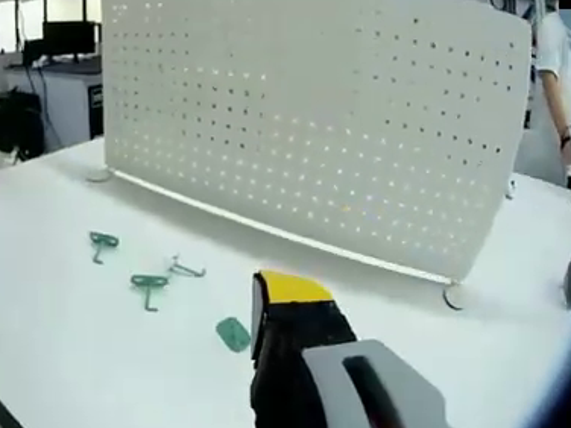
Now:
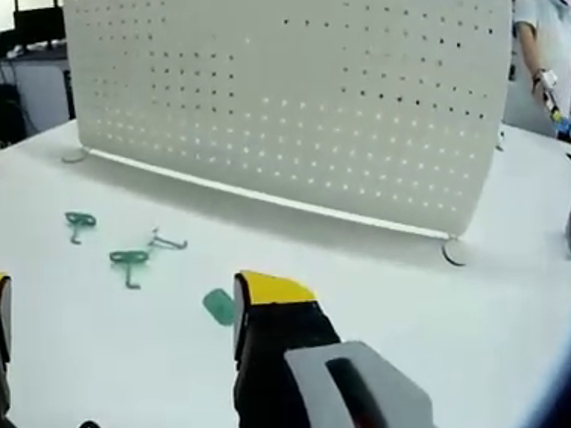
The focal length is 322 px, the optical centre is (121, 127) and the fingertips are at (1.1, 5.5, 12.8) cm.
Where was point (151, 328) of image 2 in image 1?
[166, 351]
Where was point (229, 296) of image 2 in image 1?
[243, 322]
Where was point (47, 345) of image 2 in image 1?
[64, 359]
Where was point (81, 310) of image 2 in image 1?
[99, 328]
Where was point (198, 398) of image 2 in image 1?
[206, 420]
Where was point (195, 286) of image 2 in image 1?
[210, 313]
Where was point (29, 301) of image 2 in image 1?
[48, 315]
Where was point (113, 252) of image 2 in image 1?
[134, 275]
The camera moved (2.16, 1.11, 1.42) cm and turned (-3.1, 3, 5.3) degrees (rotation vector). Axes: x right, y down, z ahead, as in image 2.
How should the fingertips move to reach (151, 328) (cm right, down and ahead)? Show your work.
Match in image 1: (166, 351)
Lens distortion: too large to triangulate
Estimated depth ~ 26.0 cm
Right of the camera ~ 2.8 cm
Down from the camera ~ 18.9 cm
From the fingertips = (right, down, depth) - fingertips = (2.8, 18.9, 26.0) - (1.1, 5.5, 12.8) = (1.7, 13.4, 13.2) cm
Would closing now pinch that exact spot? no
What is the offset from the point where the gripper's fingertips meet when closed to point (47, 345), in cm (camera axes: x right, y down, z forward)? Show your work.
Match in image 1: (64, 359)
Lens distortion: too large to triangulate
Estimated depth ~ 24.5 cm
Right of the camera ~ -6.9 cm
Down from the camera ~ 20.3 cm
From the fingertips = (right, down, depth) - fingertips = (-6.9, 20.3, 24.5) - (1.1, 5.5, 12.8) = (-8.0, 14.8, 11.7) cm
Would closing now pinch that exact spot? no
